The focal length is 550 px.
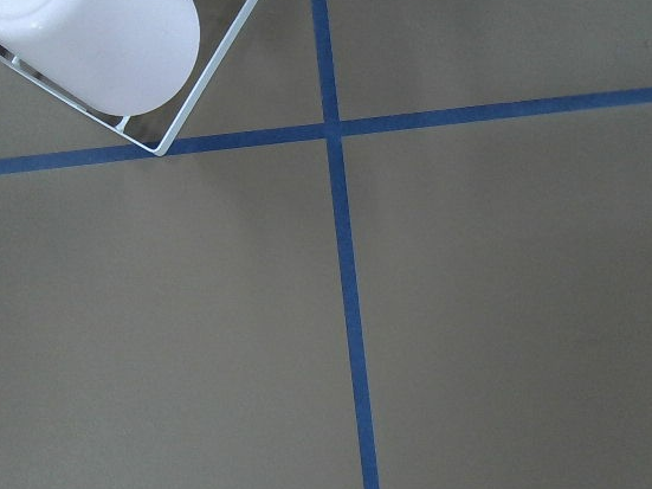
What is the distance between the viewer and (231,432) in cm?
35.1

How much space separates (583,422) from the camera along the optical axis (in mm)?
354

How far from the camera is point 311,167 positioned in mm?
355

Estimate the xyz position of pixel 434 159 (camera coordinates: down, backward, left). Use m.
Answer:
(-0.054, -0.356, -0.070)

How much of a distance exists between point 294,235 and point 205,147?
0.263ft

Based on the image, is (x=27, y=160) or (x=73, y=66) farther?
(x=27, y=160)

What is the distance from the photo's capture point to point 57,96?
1.138 feet

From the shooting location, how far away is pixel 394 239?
1.163 ft

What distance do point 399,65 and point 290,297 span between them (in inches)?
6.46

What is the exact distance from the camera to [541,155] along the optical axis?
35.7cm

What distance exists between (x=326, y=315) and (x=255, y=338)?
1.89 inches

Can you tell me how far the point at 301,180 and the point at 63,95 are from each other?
0.160 m

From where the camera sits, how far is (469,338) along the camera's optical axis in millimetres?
354

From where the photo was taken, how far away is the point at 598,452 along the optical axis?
354 millimetres

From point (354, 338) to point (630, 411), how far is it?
0.602 ft

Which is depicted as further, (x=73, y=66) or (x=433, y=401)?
(x=433, y=401)

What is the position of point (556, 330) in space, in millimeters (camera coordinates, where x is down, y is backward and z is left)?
(55, -355, -148)

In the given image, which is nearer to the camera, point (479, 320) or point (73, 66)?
point (73, 66)

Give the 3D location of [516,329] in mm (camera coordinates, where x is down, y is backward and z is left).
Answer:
(55, -355, -122)

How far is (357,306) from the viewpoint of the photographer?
354 millimetres

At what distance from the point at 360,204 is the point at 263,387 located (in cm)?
13.4
